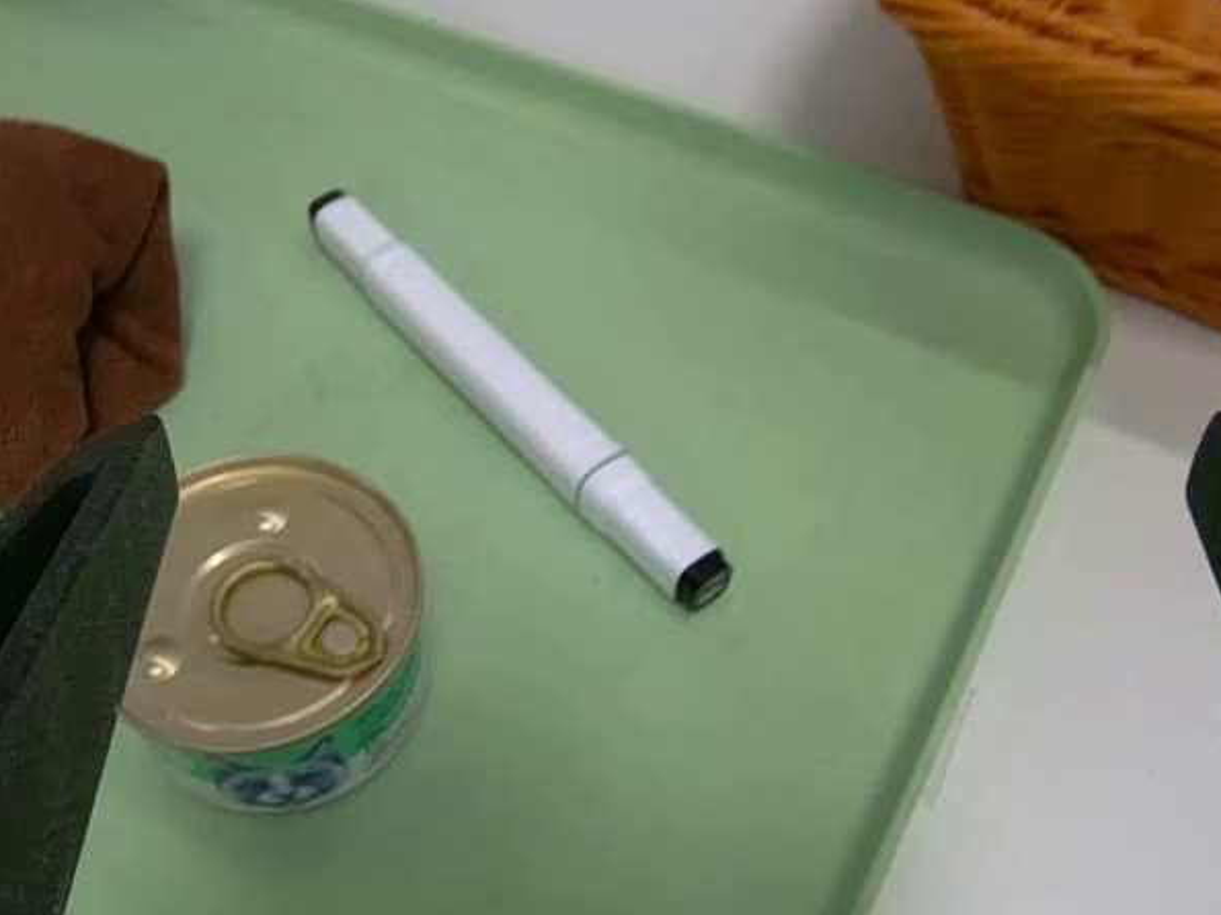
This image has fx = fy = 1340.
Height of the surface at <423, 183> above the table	0 millimeters.
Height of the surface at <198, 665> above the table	36 millimeters.
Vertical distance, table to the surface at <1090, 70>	86 millimeters.
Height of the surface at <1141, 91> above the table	85 millimeters.
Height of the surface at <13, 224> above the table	62 millimeters.
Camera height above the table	256 millimeters.
